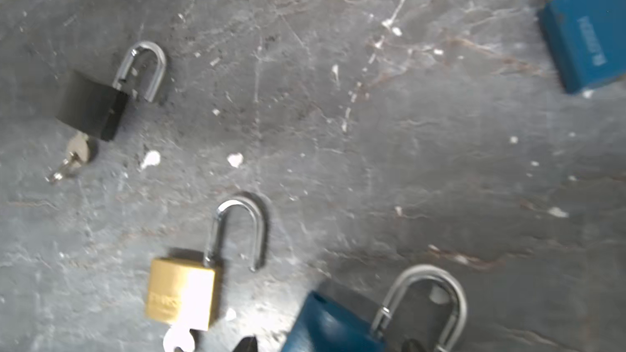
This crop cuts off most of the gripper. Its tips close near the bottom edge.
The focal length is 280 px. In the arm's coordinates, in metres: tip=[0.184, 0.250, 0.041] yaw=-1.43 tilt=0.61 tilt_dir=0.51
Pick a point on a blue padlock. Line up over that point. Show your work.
Blue padlock: at (617, 27)
Where the gripper would land: (337, 330)
Error right in the picture ~ 0.102 m
Error up in the picture ~ 0.105 m
Picture right, in the arm's axes = (cos(yaw), sin(yaw)) = (cos(-1.43), sin(-1.43)) = (0.140, -0.990)
Picture up, in the arm's axes = (-sin(yaw), cos(yaw)) = (0.990, 0.140)
Move = error right * picture right + error up * picture up = 0.102 * (0.140, -0.990) + 0.105 * (0.990, 0.140) = (0.118, -0.086) m
Goal = tip + move = (0.184, 0.250) + (0.118, -0.086) = (0.302, 0.164) m
Length of the move = sqrt(0.118**2 + (-0.086)**2) = 0.146 m
Lined up before moving (within 0.02 m)? 0.146 >= 0.02, so no
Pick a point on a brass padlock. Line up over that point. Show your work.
Brass padlock: at (182, 298)
Where the gripper would land: (337, 330)
Error right in the picture ~ -0.076 m
Error up in the picture ~ 0.007 m
Picture right, in the arm's axes = (cos(yaw), sin(yaw)) = (cos(-1.43), sin(-1.43)) = (0.140, -0.990)
Picture up, in the arm's axes = (-sin(yaw), cos(yaw)) = (0.990, 0.140)
Move = error right * picture right + error up * picture up = -0.076 * (0.140, -0.990) + 0.007 * (0.990, 0.140) = (-0.004, 0.076) m
Goal = tip + move = (0.184, 0.250) + (-0.004, 0.076) = (0.180, 0.326) m
Length of the move = sqrt((-0.004)**2 + 0.076**2) = 0.076 m
Lined up before moving (within 0.02 m)? 0.076 >= 0.02, so no
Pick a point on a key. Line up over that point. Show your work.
Key: at (77, 153)
Where the gripper would land: (337, 330)
Error right in the picture ~ -0.153 m
Error up in the picture ~ 0.078 m
Picture right, in the arm's axes = (cos(yaw), sin(yaw)) = (cos(-1.43), sin(-1.43)) = (0.140, -0.990)
Picture up, in the arm's axes = (-sin(yaw), cos(yaw)) = (0.990, 0.140)
Move = error right * picture right + error up * picture up = -0.153 * (0.140, -0.990) + 0.078 * (0.990, 0.140) = (0.056, 0.162) m
Goal = tip + move = (0.184, 0.250) + (0.056, 0.162) = (0.240, 0.412) m
Length of the move = sqrt(0.056**2 + 0.162**2) = 0.171 m
Lined up before moving (within 0.02 m)? 0.171 >= 0.02, so no
